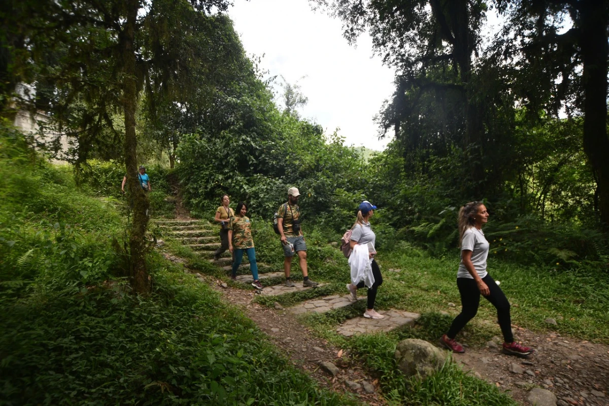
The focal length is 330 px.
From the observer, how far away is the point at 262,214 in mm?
11664

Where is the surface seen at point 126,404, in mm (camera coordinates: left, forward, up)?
(1370, 2568, -1548)

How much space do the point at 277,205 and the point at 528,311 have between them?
786cm

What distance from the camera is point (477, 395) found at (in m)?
3.37

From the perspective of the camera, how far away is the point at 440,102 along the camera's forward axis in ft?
40.0

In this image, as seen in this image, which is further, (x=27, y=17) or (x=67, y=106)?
(x=67, y=106)

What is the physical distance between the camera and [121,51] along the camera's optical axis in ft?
14.2

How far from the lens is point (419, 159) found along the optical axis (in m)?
13.4

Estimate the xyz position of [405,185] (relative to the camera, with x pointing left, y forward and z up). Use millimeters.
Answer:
(-3808, 12539, 649)

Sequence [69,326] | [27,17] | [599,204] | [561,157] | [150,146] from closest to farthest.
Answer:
[27,17] < [69,326] < [599,204] < [561,157] < [150,146]

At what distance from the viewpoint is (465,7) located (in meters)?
10.4

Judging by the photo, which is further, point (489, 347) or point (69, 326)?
point (489, 347)

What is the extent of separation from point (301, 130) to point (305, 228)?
281 inches

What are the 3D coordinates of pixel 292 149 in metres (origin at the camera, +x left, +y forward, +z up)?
(0.53, 14.24, 2.30)

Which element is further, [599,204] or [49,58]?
[599,204]

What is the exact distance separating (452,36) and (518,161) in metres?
4.71

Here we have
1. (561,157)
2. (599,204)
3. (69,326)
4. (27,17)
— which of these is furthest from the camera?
(561,157)

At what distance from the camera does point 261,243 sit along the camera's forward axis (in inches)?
356

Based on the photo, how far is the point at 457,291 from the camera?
6.67 metres

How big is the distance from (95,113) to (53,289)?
7.09 feet

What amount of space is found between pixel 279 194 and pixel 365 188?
12.4ft

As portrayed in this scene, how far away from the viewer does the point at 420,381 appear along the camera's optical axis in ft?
11.5

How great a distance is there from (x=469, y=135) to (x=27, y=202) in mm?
11584
